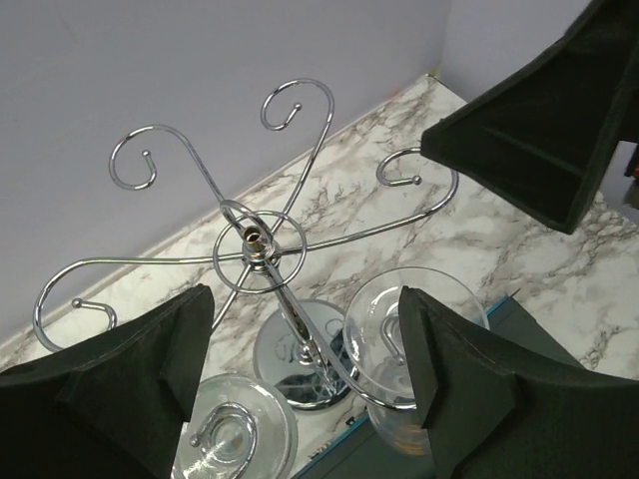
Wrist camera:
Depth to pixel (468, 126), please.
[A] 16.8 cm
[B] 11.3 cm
A
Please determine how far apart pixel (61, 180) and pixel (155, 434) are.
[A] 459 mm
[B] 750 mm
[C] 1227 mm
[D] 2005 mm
A
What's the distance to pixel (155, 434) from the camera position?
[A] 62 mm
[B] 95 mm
B
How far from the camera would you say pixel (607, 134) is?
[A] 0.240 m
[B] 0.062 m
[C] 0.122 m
C
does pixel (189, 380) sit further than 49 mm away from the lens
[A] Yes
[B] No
A
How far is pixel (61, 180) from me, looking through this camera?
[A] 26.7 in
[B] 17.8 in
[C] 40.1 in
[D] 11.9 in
B
